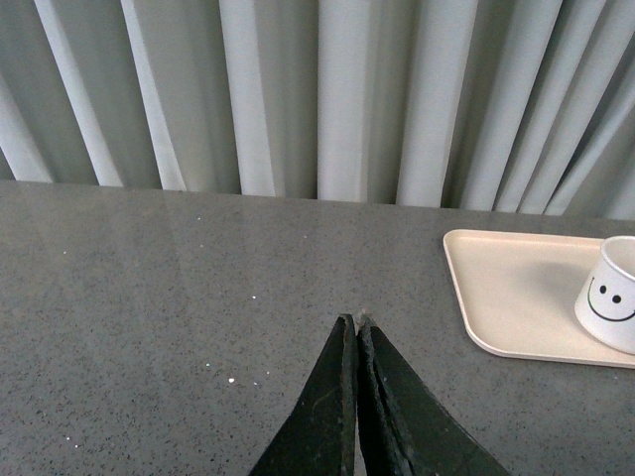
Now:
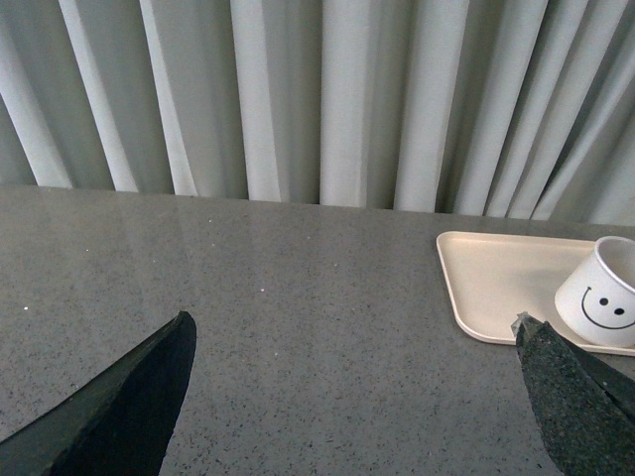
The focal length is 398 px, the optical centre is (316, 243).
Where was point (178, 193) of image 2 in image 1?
[165, 187]
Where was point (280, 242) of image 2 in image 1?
[274, 242]
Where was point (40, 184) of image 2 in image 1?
[17, 179]
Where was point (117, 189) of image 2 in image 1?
[100, 183]
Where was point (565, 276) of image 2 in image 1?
[583, 278]
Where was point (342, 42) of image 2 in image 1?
[341, 21]
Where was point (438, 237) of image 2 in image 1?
[444, 236]
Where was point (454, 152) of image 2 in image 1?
[462, 142]
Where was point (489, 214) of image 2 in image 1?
[500, 209]
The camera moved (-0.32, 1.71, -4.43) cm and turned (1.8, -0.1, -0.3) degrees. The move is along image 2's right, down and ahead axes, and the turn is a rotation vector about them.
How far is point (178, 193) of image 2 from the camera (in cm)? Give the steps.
In image 1: (165, 187)
Lens distortion: small
With the camera's turn undone = (165, 187) rotated by (-1.8, 0.1, 0.3) degrees = (167, 199)
Parallax in x = 167 - 178 = -11 px
Pixels from centre = 167 - 316 = -149 px
Depth = (focal length × move right - pixels from centre × move ahead) / parallax = (398 × (-0.32) - (-149) × (-4.43)) / (-11) = (-127.36 - 660.07) / (-11) = -787.43 / (-11) = 71.6 cm
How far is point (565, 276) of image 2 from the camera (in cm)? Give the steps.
In image 1: (583, 278)
Lens distortion: small
With the camera's turn undone = (583, 278) rotated by (-1.8, 0.1, 0.3) degrees = (585, 292)
Parallax in x = 585 - 565 = 20 px
Pixels from centre = 585 - 316 = 269 px
Depth = (focal length × move right - pixels from centre × move ahead) / parallax = (398 × (-0.32) - 269 × (-4.43)) / 20 = (-127.36 - (-1191.67)) / 20 = 1064.31 / 20 = 53.2 cm
